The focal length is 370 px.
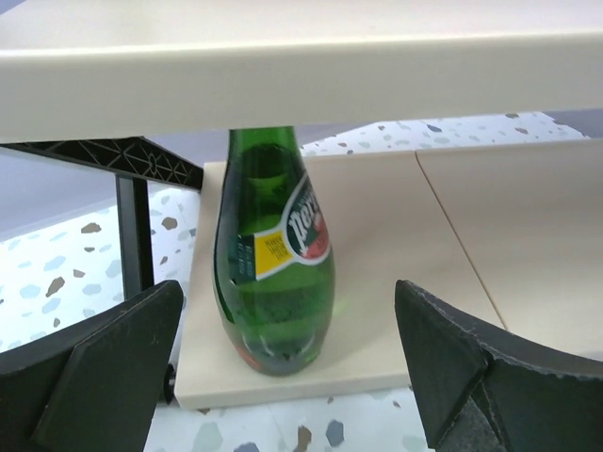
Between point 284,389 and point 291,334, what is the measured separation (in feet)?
0.181

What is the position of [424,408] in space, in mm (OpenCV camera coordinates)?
(37, 56, 114)

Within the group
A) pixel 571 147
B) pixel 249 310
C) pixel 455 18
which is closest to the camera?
pixel 455 18

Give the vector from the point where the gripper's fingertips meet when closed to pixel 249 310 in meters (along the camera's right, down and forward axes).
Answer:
(-0.021, 0.016, 0.036)

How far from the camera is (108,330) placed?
94 millimetres

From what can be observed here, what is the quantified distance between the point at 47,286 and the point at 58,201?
11.3 cm

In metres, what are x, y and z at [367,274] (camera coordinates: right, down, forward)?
(0.048, 0.036, 0.294)

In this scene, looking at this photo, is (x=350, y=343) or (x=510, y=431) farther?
(x=350, y=343)

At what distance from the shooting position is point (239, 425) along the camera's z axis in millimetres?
241

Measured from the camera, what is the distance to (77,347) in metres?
0.083

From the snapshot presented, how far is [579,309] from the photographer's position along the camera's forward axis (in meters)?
0.270

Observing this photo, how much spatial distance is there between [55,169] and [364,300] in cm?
33.1

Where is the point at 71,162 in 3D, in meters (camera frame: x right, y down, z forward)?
(-0.098, -0.028, 0.151)

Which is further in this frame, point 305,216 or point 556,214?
point 556,214

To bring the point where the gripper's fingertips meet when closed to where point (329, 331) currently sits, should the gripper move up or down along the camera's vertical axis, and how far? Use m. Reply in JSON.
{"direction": "down", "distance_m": 0.048}

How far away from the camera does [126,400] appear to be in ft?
0.336

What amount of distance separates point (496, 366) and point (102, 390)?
0.091 metres

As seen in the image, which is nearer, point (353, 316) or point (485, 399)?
point (485, 399)

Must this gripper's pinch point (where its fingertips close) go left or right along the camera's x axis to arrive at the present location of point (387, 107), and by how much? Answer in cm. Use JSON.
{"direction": "right", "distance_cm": 3.0}

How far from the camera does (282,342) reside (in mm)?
206

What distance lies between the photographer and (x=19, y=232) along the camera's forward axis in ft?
1.196

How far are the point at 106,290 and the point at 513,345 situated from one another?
12.59 inches

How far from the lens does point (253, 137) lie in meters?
0.142

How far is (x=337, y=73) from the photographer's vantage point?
90 mm

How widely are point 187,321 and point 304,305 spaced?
0.118 m

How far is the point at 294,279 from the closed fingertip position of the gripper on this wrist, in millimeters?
23

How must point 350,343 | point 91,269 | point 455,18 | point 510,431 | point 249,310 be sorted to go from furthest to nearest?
point 91,269 → point 350,343 → point 249,310 → point 455,18 → point 510,431
